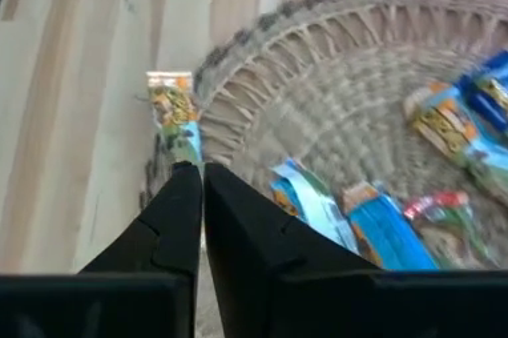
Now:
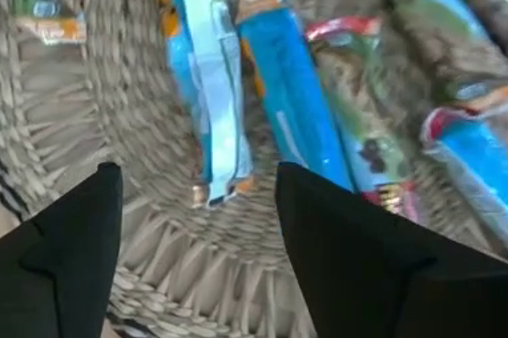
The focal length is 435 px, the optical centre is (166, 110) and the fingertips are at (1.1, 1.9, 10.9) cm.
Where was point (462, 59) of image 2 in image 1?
out of view
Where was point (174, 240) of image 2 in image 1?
out of view
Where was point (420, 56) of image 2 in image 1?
out of view
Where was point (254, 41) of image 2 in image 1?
[363, 226]
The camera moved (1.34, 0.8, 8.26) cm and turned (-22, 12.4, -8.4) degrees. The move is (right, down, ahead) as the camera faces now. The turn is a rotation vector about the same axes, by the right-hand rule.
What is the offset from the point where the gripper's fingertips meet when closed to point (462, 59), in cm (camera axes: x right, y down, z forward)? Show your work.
In image 1: out of view, so can't triangulate
Estimated depth: about 20.7 cm
Right of the camera = (x - centre x) * depth / focal length = (462 - 166) * 20.7 / 435 = 14.1 cm
Down from the camera = (y - centre y) * depth / focal length = (59 - 110) * 20.7 / 435 = -2.4 cm
From the fingertips = (right, down, depth) - fingertips = (14.1, -2.4, 20.7) - (1.1, 1.9, 10.9) = (13.0, -4.3, 9.8) cm
Between the fingers? no
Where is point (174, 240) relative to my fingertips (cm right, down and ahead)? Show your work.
In image 1: out of view, so can't triangulate
Estimated depth: about 22.8 cm
Right of the camera = (x - centre x) * depth / focal length = (174 - 166) * 22.8 / 435 = 0.4 cm
Down from the camera = (y - centre y) * depth / focal length = (240 - 110) * 22.8 / 435 = 6.8 cm
From the fingertips = (right, down, depth) - fingertips = (0.4, 6.8, 22.8) - (1.1, 1.9, 10.9) = (-0.7, 4.9, 11.9) cm
Between the fingers? no
